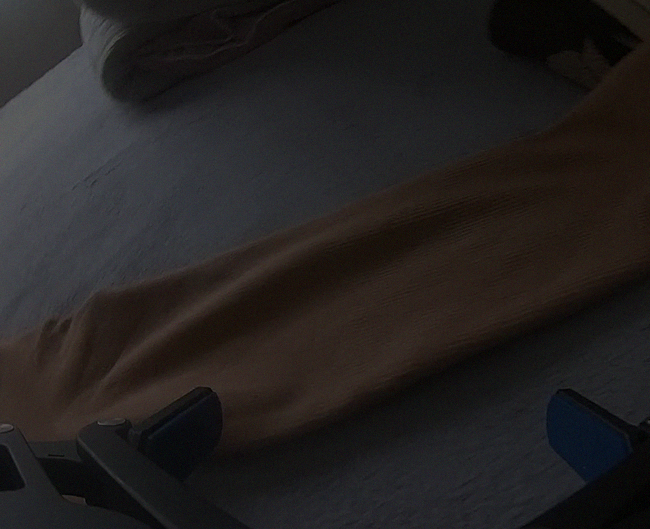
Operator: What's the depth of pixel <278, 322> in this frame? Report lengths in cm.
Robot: 22.0
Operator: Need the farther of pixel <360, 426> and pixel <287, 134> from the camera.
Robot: pixel <287, 134>
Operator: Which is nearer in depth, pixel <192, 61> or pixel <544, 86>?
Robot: pixel <544, 86>
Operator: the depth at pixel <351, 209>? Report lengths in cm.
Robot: 24.4
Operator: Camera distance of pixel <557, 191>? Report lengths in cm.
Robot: 19.9
